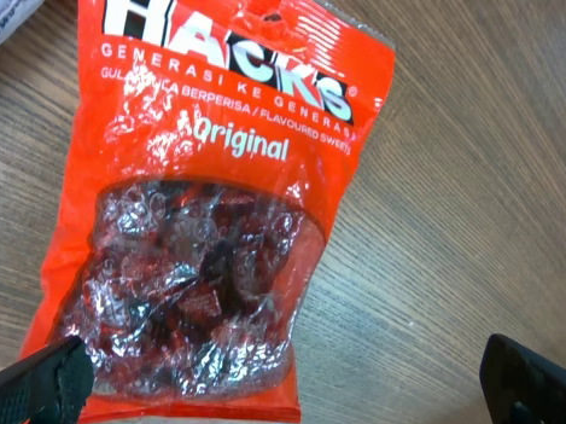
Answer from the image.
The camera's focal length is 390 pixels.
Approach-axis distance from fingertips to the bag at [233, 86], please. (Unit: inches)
1.9 in

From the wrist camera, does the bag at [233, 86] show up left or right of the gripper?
left

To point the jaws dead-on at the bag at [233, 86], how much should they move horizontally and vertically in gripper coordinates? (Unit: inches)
0.6 in to the left and 2.2 in up

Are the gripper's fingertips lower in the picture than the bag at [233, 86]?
yes

